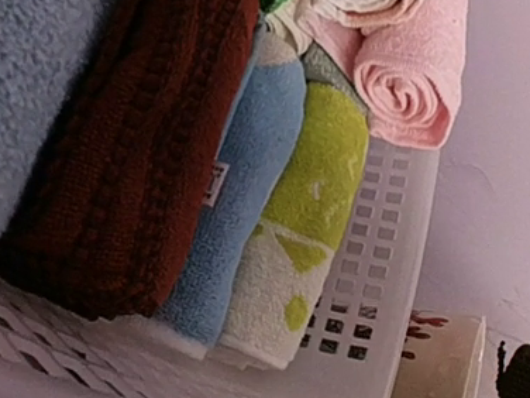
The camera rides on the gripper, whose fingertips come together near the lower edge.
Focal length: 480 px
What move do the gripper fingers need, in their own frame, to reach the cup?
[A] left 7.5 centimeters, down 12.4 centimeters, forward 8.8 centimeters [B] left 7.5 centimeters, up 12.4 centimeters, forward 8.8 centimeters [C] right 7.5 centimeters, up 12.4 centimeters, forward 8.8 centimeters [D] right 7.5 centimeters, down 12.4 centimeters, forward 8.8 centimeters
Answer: D
